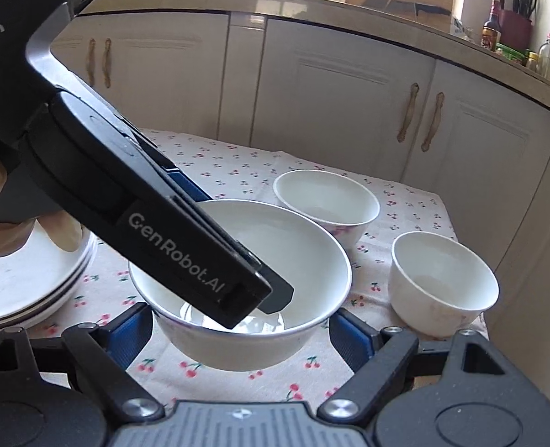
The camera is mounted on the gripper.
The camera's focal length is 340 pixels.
farther of the spot at pixel <356, 268> and the spot at pixel <115, 308>: spot at pixel <356, 268>
the spot at pixel <327, 41> camera range (cm): 66.2
estimated depth of the spot at pixel <497, 287> (cm): 25.0
the spot at pixel <115, 308> to the spot at pixel <356, 268> straight line (cm): 22.6
